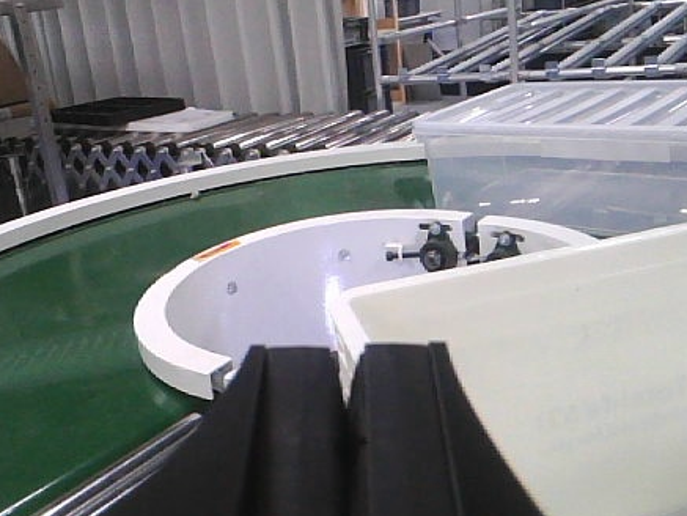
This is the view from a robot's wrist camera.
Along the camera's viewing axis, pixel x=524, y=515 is 8.7 centimetres out.
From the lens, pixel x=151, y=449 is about 77.6 centimetres away.
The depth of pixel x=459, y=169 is 129.1 centimetres.
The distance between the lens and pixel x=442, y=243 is 122.3 centimetres.
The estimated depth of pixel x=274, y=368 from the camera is 11.7 centimetres.
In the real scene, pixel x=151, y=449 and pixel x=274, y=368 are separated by 70.3 centimetres, point to point.
